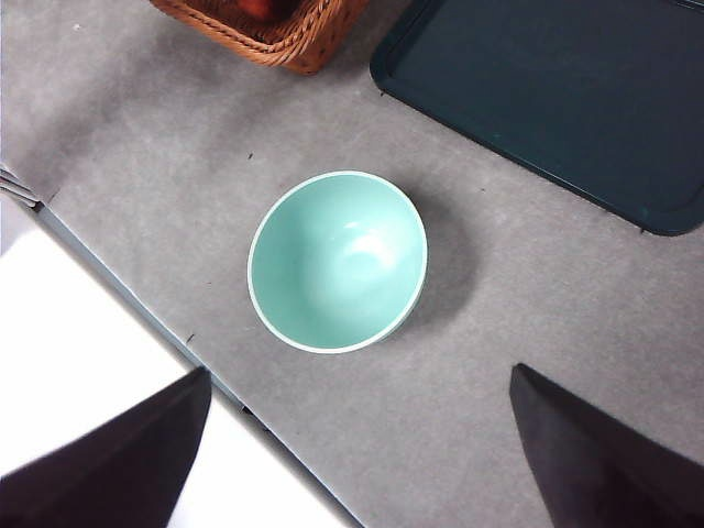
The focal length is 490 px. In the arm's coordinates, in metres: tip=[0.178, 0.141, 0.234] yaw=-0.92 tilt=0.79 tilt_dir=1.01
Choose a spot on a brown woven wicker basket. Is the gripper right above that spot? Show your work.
Brown woven wicker basket: pixel (301, 43)
Going straight down, the gripper lands at: (472, 424)
Error right in the image ≈ -0.092 m
Error up in the image ≈ 0.259 m
Image right, in the arm's axes = (cos(yaw), sin(yaw)) = (cos(-0.92), sin(-0.92)) = (0.606, -0.796)
Image up, in the arm's axes = (-sin(yaw), cos(yaw)) = (0.796, 0.606)
Move = error right · image right + error up · image up = -0.092 · (0.606, -0.796) + 0.259 · (0.796, 0.606) = (0.150, 0.230) m
Target = tip + move = (0.178, 0.141) + (0.150, 0.230) = (0.328, 0.371) m
Distance to move = √(0.150² + 0.230²) = 0.275 m
Lined up (within 0.02 m)? 0.275 ≥ 0.02, so no
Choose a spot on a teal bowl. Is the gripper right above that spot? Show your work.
Teal bowl: pixel (338, 263)
Going straight down, the gripper lands at: (472, 424)
Error right in the image ≈ -0.087 m
Error up in the image ≈ 0.113 m
Image right, in the arm's axes = (cos(yaw), sin(yaw)) = (cos(-0.92), sin(-0.92)) = (0.606, -0.796)
Image up, in the arm's axes = (-sin(yaw), cos(yaw)) = (0.796, 0.606)
Move = error right · image right + error up · image up = -0.087 · (0.606, -0.796) + 0.113 · (0.796, 0.606) = (0.037, 0.138) m
Target = tip + move = (0.178, 0.141) + (0.037, 0.138) = (0.215, 0.279) m
Distance to move = √(0.037² + 0.138²) = 0.143 m
Lined up (within 0.02 m)? 0.143 ≥ 0.02, so no
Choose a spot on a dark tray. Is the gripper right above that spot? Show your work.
Dark tray: pixel (583, 90)
Going straight down, the gripper lands at: (472, 424)
Error right in the image ≈ 0.093 m
Error up in the image ≈ 0.220 m
Image right, in the arm's axes = (cos(yaw), sin(yaw)) = (cos(-0.92), sin(-0.92)) = (0.606, -0.796)
Image up, in the arm's axes = (-sin(yaw), cos(yaw)) = (0.796, 0.606)
Move = error right · image right + error up · image up = 0.093 · (0.606, -0.796) + 0.220 · (0.796, 0.606) = (0.231, 0.059) m
Target = tip + move = (0.178, 0.141) + (0.231, 0.059) = (0.409, 0.200) m
Distance to move = √(0.231² + 0.059²) = 0.238 m
Lined up (within 0.02 m)? 0.238 ≥ 0.02, so no
